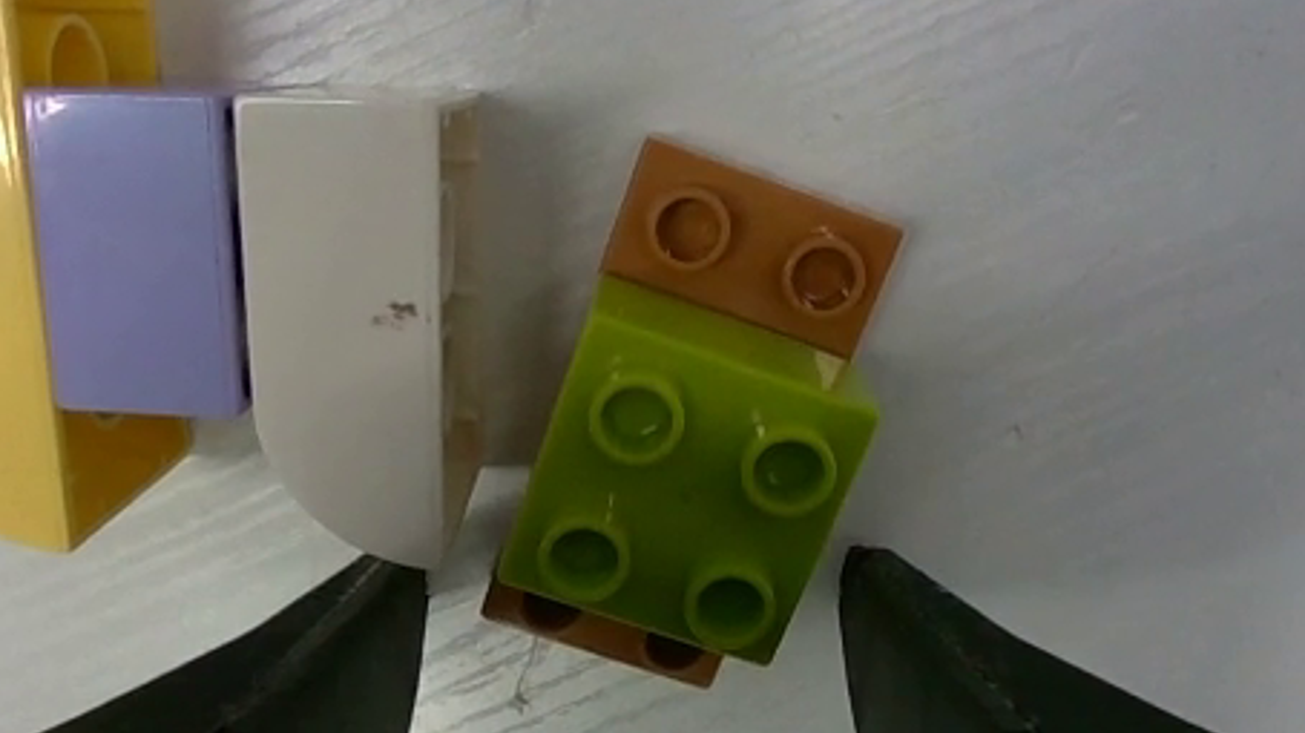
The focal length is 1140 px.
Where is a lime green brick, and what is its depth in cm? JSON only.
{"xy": [705, 446], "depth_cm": 11.4}
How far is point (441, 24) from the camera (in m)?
0.130
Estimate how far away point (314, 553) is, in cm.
15.1
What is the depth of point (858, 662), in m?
0.139
